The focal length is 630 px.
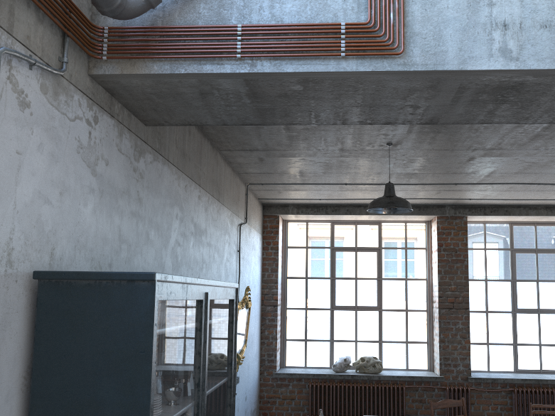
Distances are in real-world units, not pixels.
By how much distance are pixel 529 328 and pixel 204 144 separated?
8.15m

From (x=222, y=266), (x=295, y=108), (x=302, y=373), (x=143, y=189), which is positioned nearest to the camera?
(x=295, y=108)

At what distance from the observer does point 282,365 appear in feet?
39.8

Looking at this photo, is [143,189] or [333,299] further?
[333,299]

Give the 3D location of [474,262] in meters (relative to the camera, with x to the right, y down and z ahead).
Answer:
(3.81, 1.05, 12.12)

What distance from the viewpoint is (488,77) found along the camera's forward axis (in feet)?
11.4

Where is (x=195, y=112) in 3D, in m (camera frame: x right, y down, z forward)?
(-0.55, -0.65, 4.29)

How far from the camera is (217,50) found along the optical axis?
350cm

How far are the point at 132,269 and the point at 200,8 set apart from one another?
1838 mm

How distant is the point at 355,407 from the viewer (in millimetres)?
10994

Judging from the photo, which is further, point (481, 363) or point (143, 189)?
point (481, 363)

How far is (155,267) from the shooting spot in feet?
16.1

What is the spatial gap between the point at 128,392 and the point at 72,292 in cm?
51

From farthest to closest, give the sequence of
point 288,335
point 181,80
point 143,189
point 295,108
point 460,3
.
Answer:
point 288,335, point 143,189, point 295,108, point 181,80, point 460,3

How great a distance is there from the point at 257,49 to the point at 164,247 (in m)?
2.23

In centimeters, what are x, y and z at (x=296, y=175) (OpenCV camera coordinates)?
(27, -46, 894)

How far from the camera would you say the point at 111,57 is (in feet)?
11.7

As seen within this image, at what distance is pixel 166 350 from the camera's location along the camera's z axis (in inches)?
124

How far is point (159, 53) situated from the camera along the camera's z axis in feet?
11.7

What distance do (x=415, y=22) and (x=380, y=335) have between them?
9.40 metres

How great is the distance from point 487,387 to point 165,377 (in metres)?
9.26

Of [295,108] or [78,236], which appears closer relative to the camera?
[78,236]

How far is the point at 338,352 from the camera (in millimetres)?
12128
